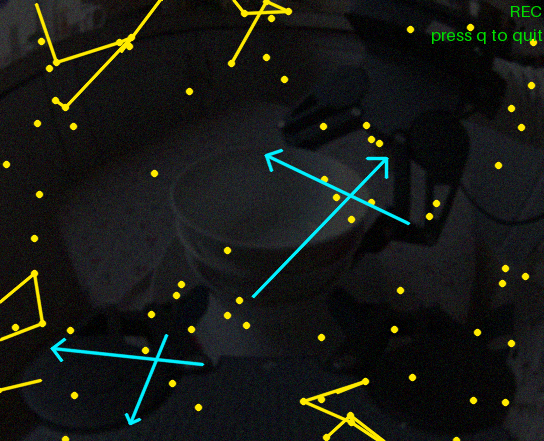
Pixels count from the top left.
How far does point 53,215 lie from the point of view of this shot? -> 0.489 metres
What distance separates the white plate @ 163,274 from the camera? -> 0.188 metres
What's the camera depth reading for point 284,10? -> 0.785 metres
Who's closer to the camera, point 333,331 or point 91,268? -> point 333,331
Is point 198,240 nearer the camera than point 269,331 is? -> yes
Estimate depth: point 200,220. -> 0.143 metres
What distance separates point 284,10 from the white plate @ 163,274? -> 1.143 metres
